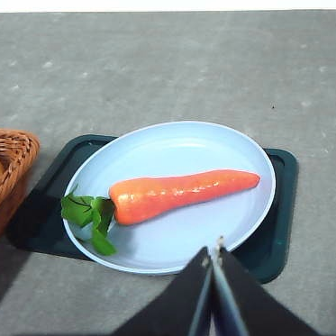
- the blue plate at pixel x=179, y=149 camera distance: 44.1 cm.
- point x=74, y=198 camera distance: 36.8 cm.
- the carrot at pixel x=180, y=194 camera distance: 36.6 cm.
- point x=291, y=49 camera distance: 59.5 cm.
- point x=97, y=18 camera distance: 78.6 cm.
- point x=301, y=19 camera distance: 66.2 cm.
